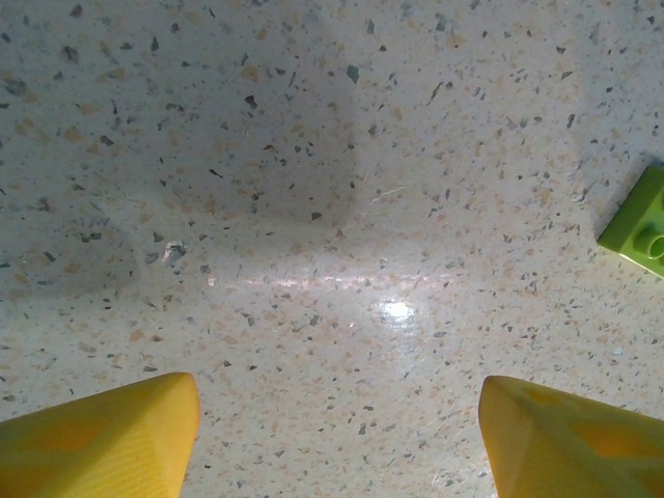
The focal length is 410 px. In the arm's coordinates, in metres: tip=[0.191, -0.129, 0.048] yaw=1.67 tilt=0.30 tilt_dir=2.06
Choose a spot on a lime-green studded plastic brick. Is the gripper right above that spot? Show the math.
Lime-green studded plastic brick: at (635, 232)
Where the gripper would land: (304, 313)
Offset right in the image: about 0.115 m
Offset up in the image: about 0.021 m
Image right, in the arm's axes = (cos(yaw), sin(yaw)) = (cos(1.67), sin(1.67)) = (-0.099, 0.995)
Image up, in the arm's axes = (-sin(yaw), cos(yaw)) = (-0.995, -0.099)
Move = offset right * image right + offset up * image up = 0.115 * (-0.099, 0.995) + 0.021 * (-0.995, -0.099) = (-0.032, 0.112) m
New position = tip + move = (0.191, -0.129) + (-0.032, 0.112) = (0.159, -0.017) m
Length of the move = sqrt((-0.032)^2 + 0.112^2) = 0.116 m
Lined up (within 0.02 m)? 0.116 >= 0.02, so no
